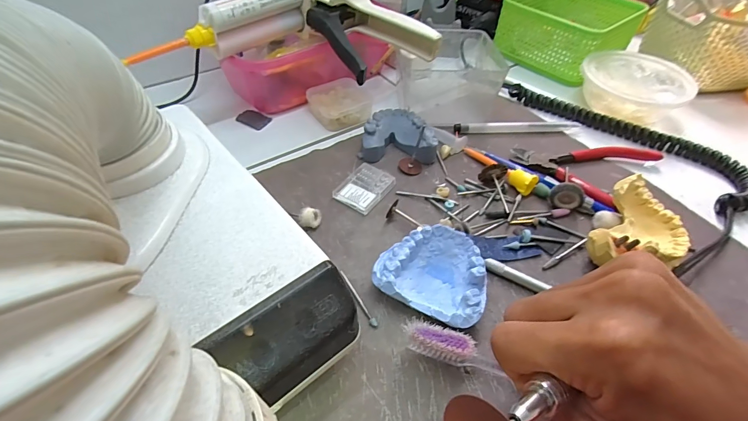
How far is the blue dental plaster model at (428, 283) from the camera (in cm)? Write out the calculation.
Endpoints: (378, 257), (485, 307)
True span ≈ 7.6 cm
Span in pixels = sqrt((485 - 378)^2 + (307 - 257)^2) = 118 px
Focal length ≈ 380 px
Distance from the camera = focal length * true span / span in pixels = 380 * 7.6 / 118 = 24.5 cm
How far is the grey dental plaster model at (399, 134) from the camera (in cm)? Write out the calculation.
Endpoints: (361, 141), (438, 141)
True span ≈ 7.0 cm
Span in pixels = 438 - 361 = 77 px
Distance from the camera = focal length * true span / span in pixels = 380 * 7.0 / 77 = 34.5 cm
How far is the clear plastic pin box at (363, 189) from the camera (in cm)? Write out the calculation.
Endpoints: (347, 206), (382, 170)
True span ≈ 4.2 cm
Span in pixels = sqrt((382 - 347)^2 + (206 - 170)^2) = 50 px
Distance from the camera = focal length * true span / span in pixels = 380 * 4.2 / 50 = 31.9 cm
